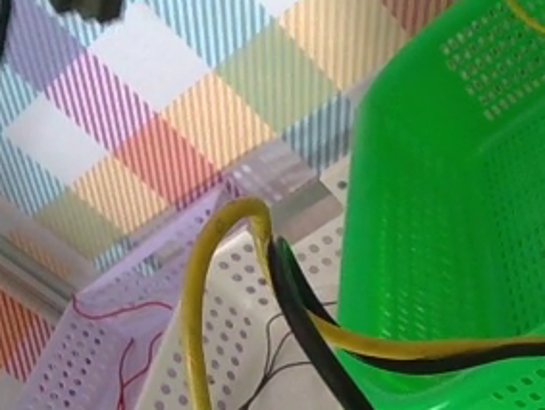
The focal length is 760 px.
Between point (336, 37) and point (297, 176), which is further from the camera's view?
point (297, 176)

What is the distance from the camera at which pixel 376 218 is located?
43.9 centimetres

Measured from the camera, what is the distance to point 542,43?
54.7 cm

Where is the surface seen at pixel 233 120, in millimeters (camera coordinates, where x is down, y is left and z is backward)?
(-82, 35, -762)

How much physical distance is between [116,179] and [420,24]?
395 mm

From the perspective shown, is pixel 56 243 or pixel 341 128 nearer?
pixel 341 128

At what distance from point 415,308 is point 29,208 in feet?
2.152

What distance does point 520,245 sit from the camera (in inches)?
18.20

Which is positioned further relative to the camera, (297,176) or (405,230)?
(297,176)

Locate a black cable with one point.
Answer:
(355, 405)

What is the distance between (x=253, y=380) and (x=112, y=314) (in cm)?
31.5

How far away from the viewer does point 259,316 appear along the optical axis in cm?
64.9

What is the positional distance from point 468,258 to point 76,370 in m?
0.503

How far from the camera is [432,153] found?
0.554 m

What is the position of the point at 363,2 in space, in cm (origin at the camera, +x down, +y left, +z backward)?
(-16.9, -7.7, -63.9)

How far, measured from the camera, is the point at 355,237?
0.421 meters

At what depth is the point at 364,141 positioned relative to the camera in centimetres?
51.1

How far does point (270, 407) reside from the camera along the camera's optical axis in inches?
21.96
